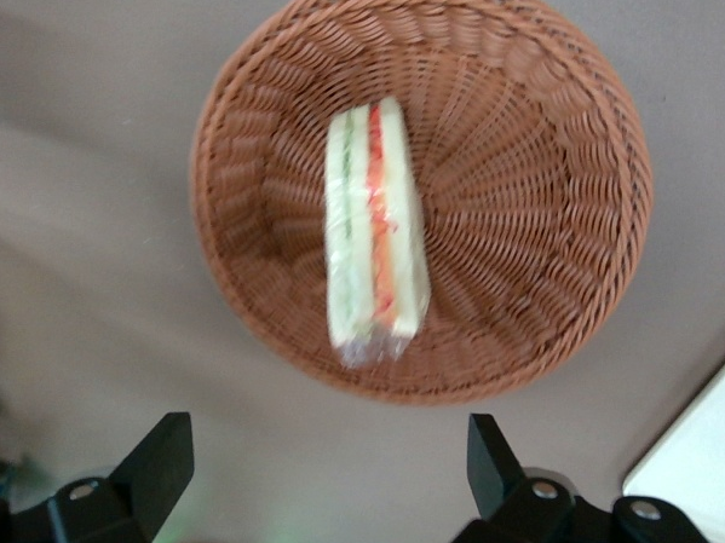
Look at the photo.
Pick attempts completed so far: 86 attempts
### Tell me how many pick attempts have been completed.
86 attempts

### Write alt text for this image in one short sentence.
Top-down view of a plastic-wrapped sandwich lying in a woven basket on a grey surface, with black gripper fingers below.

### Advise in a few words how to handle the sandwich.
Grip gently to avoid squashing it.

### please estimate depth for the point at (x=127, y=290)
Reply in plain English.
The distance between the lens and the point at (x=127, y=290) is 17.1 inches.

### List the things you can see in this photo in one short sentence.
A wrapped sandwich, a round wicker basket, two black gripper fingers and part of a pale object at the right edge are in view.

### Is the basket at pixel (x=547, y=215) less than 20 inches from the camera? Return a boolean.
True

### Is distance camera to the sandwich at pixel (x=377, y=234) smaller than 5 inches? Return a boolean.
False

